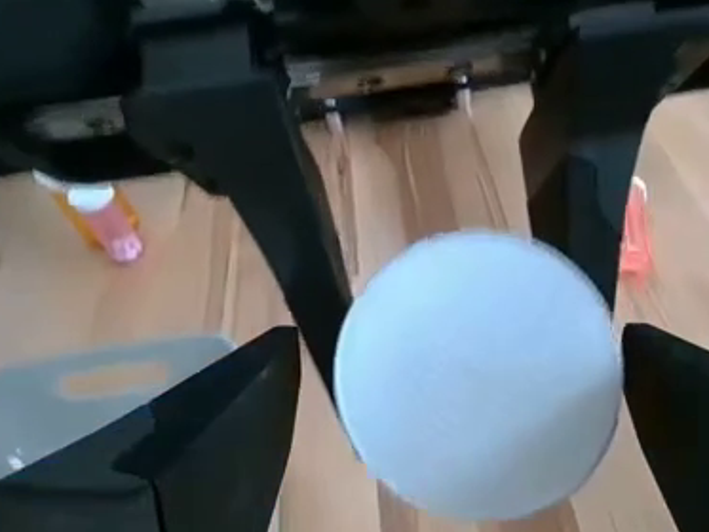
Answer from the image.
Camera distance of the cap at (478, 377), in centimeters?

It's roughly 9.6 cm from the lens.

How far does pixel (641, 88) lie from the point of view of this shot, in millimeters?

Around 120 mm.

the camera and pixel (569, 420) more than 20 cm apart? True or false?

false

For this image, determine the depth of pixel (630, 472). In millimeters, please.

Looks like 278 mm.

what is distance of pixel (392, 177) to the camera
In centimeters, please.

Around 44.9 cm.

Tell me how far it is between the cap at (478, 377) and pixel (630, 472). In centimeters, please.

My estimate is 22.6 cm.

